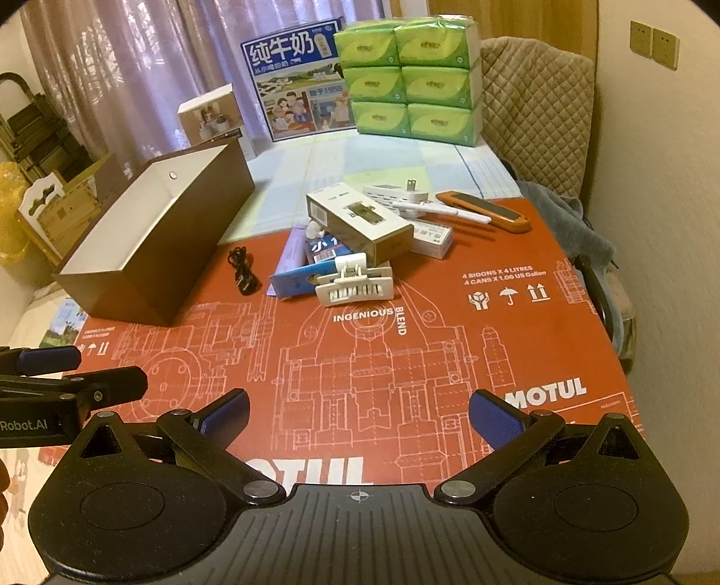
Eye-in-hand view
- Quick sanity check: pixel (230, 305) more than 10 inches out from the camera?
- yes
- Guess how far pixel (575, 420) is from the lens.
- roughly 25.7 centimetres
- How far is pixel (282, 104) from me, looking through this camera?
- roughly 66.1 centimetres
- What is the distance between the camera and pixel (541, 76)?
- roughly 60.3 centimetres
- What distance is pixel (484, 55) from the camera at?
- roughly 58.7 centimetres
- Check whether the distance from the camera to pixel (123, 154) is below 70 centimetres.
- no
